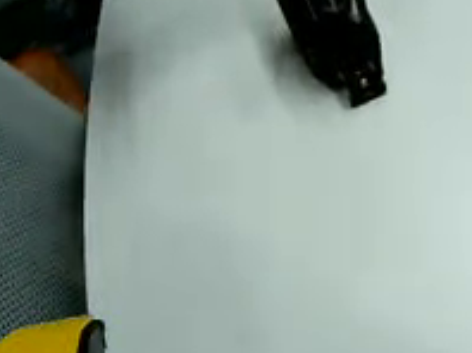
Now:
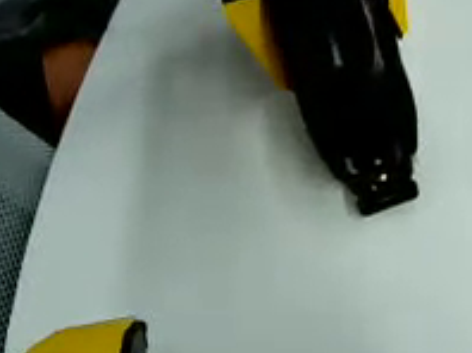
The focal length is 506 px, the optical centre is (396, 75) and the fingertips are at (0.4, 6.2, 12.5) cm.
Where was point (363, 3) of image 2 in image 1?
out of view
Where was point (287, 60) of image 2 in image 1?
[295, 18]
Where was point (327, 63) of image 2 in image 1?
[326, 9]
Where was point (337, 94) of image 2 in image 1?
[333, 39]
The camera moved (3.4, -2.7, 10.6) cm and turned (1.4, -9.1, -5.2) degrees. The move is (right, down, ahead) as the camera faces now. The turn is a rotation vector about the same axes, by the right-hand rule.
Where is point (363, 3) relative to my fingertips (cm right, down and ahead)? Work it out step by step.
Match in image 1: out of view, so can't triangulate
Estimated depth ≈ 19.7 cm
Right of the camera = (x − centre x) × depth / focal length = (363 − 396) × 19.7 / 506 = -1.3 cm
Down from the camera = (y − centre y) × depth / focal length = (3 − 75) × 19.7 / 506 = -2.8 cm
Offset = (right, down, depth) − fingertips = (-1.3, -2.8, 19.7) − (0.4, 6.2, 12.5) = (-1.7, -9.0, 7.2) cm
Between the fingers? no
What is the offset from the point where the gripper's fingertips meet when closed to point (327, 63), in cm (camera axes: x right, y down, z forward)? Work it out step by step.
Match in image 1: (326, 9)
Lens distortion: small
With the camera's turn undone = (326, 9) rotated by (-1.4, 9.1, 5.2) degrees = (412, 20)
Disparity in x = 412 − 327 = 85 px
Pixels from centre = 412 − 396 = 16 px
Depth = (focal length × move right − pixels from centre × move ahead) / disparity = (506 × 3.4 − 16 × 10.6) / 85 = (1720.4 − 169.6) / 85 = 1550.8 / 85 = 18.2 cm
Right of the camera = (x − centre x) × depth / focal length = (327 − 396) × 18.2 / 506 = -2.5 cm
Down from the camera = (y − centre y) × depth / focal length = (63 − 75) × 18.2 / 506 = -0.4 cm
Offset = (right, down, depth) − fingertips = (-2.5, -0.4, 18.2) − (0.4, 6.2, 12.5) = (-2.9, -6.6, 5.7) cm
Between the fingers? no
